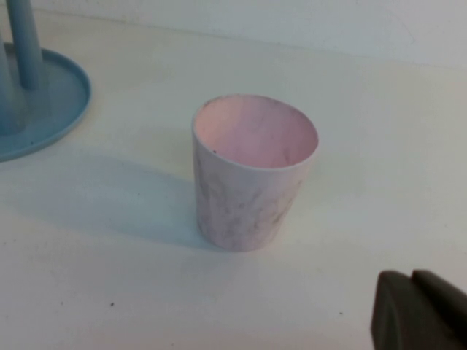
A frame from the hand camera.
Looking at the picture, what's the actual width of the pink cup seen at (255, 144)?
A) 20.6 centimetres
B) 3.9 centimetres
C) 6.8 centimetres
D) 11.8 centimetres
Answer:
C
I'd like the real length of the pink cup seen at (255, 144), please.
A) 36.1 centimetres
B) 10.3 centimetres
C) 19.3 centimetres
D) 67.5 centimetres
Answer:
B
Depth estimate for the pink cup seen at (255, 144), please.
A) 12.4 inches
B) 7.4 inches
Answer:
A
